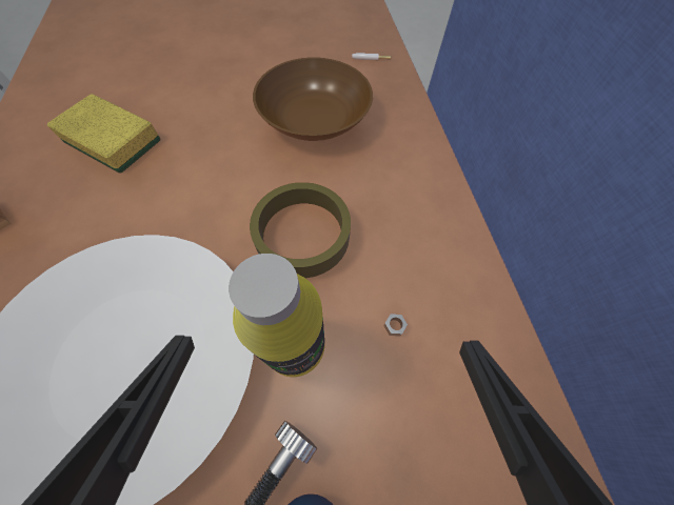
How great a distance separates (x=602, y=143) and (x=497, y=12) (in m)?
0.416

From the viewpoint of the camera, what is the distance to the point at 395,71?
0.428 m

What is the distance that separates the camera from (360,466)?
21.8 cm

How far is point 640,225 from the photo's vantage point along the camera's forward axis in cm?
45.8

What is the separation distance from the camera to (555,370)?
26.26 inches

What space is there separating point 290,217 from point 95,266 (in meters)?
0.173

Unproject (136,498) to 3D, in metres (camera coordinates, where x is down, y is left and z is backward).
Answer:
(0.150, 0.123, -0.190)

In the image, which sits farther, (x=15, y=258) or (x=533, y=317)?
(x=533, y=317)

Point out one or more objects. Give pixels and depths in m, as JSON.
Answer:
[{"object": "bowl", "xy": [313, 98], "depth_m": 0.392}, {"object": "bolt", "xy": [281, 462], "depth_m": 0.201}, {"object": "plug", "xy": [369, 57], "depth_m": 0.433}, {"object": "nut", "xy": [399, 320], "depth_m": 0.261}, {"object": "plate", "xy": [104, 347], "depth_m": 0.247}, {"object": "bottle", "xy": [271, 303], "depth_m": 0.132}]

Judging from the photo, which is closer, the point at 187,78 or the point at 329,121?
the point at 329,121

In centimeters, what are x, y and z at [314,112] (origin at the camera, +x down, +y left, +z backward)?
(-17.2, 2.8, -38.0)

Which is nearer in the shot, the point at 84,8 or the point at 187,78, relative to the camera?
the point at 187,78

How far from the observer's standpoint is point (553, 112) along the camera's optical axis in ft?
1.911

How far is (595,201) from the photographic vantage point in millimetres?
523

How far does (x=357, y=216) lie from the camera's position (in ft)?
1.034

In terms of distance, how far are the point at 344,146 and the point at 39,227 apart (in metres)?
0.319

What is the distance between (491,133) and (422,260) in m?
0.643

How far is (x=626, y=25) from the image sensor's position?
1.448ft
